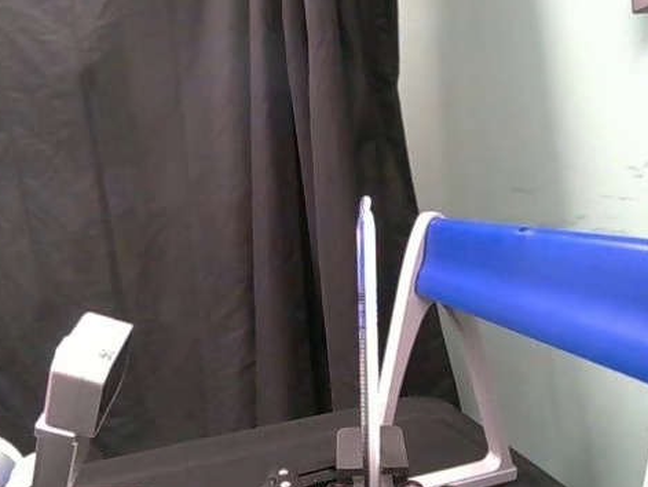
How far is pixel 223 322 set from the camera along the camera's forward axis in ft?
3.632

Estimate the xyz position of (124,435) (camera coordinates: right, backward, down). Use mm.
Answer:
(-443, -1204, 427)

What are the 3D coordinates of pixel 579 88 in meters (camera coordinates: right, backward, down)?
(0.375, -0.782, -0.227)

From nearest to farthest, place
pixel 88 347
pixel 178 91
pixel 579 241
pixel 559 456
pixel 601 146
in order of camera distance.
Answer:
pixel 88 347 < pixel 579 241 < pixel 601 146 < pixel 559 456 < pixel 178 91

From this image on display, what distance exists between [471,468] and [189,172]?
834 mm

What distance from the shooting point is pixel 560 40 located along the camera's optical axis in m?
0.807

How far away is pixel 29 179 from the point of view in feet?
3.812

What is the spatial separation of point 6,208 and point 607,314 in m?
1.223

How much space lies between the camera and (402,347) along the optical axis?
0.485 m

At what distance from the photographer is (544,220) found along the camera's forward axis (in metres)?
0.892

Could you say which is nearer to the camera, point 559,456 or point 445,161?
point 559,456

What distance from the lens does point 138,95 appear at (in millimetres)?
1134

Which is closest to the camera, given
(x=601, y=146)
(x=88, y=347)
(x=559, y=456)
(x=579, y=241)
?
(x=88, y=347)

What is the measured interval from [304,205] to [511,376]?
1.699 feet

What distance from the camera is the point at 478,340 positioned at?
0.514m

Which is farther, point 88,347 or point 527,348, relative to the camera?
point 527,348

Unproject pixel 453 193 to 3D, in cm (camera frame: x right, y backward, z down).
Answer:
(27.7, -115.7, -10.7)

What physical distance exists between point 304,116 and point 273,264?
0.895 ft

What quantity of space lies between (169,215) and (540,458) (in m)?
0.873

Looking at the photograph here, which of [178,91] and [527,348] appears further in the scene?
[178,91]

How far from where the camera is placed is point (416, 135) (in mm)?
1282

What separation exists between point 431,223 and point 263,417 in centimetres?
69.1

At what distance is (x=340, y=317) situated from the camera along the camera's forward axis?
0.911m
